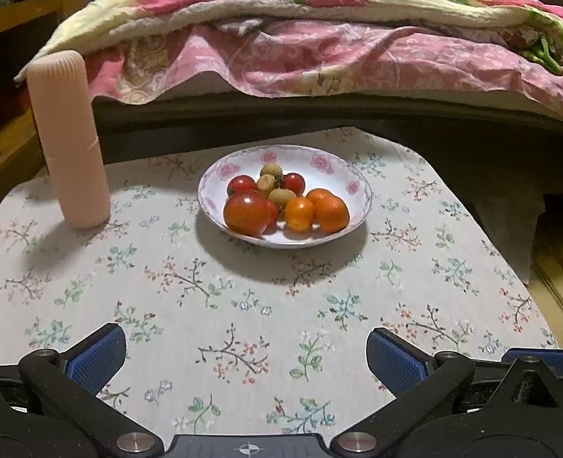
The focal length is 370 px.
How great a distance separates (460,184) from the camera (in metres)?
0.609

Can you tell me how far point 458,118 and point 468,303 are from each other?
1.138ft

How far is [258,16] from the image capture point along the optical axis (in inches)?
16.34

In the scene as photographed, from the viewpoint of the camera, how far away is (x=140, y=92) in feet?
1.316

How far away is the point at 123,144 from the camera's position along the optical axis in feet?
1.407

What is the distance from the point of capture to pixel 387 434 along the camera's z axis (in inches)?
2.39

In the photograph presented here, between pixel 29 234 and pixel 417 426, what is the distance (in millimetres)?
423

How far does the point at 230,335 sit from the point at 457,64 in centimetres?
48.7

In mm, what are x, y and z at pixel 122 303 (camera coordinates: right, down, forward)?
(-136, 64, 297)

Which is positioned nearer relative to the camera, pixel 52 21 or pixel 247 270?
pixel 247 270

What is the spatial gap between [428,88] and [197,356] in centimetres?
45.7

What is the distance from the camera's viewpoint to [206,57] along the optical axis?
382 mm

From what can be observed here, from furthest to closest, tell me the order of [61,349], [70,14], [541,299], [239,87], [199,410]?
[70,14]
[541,299]
[239,87]
[61,349]
[199,410]

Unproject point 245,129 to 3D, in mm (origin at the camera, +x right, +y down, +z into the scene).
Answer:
(-44, -126, 462)

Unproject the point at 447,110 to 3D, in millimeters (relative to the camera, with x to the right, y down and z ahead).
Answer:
(259, -184, 522)

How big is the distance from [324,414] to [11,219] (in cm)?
40.4

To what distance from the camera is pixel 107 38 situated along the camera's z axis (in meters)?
0.374

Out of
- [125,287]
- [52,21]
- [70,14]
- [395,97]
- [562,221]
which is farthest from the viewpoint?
[70,14]

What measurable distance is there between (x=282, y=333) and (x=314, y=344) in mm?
27

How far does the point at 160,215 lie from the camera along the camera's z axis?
0.393 metres

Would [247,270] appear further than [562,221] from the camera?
No

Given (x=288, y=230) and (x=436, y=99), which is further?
(x=436, y=99)

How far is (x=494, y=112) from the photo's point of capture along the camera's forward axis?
21.41 inches
